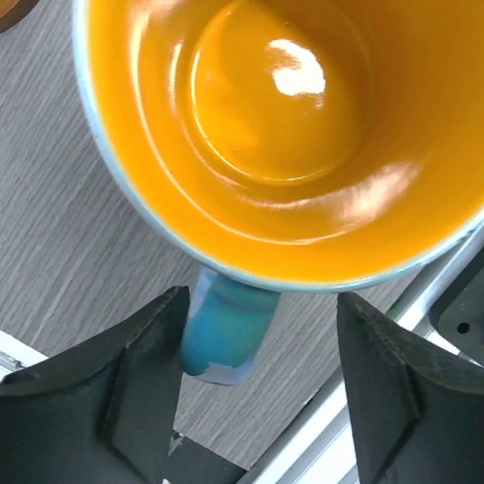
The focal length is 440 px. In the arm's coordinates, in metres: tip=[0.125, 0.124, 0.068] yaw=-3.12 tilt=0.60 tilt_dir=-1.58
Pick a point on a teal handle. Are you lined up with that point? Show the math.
Teal handle: at (233, 308)
Spot straight below the gripper: (261, 247)
Gap right in the image ≈ -0.009 m
Gap up in the image ≈ 0.006 m, ignoring height (the point only appears below the landing spot because of the viewpoint)
Image right, in the arm's axes = (cos(yaw), sin(yaw)) = (cos(-3.12), sin(-3.12)) = (-1.000, -0.022)
Image up, in the arm's axes = (-sin(yaw), cos(yaw)) = (0.022, -1.000)
Move = gap right × image right + gap up × image up = -0.009 × (-1.000, -0.022) + 0.006 × (0.022, -1.000) = (0.009, -0.006) m
New position = tip + move = (0.125, 0.124) + (0.009, -0.006) = (0.134, 0.118) m
Distance to move = √(0.009² + (-0.006)²) = 0.011 m
Lined up (within 0.02 m)? 0.011 < 0.02, so yes
